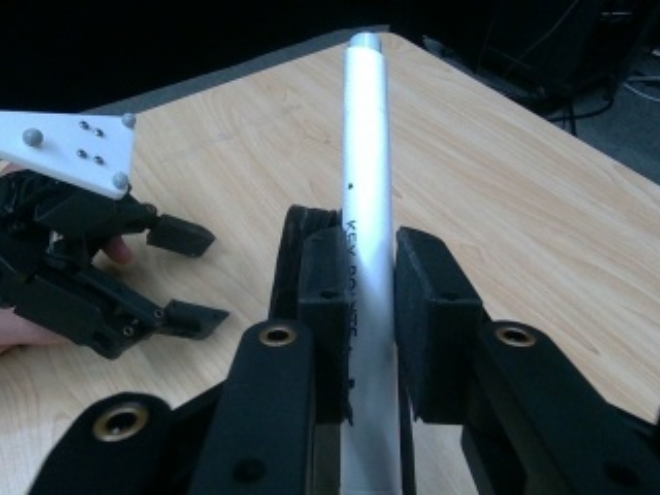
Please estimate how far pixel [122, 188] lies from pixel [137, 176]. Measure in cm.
19.6 cm
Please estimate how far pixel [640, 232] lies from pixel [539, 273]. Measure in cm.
10.3 cm
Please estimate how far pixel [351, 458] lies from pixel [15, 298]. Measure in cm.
18.9 cm
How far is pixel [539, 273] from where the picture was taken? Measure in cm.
32.4 cm
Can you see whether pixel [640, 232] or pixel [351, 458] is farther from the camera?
pixel [640, 232]
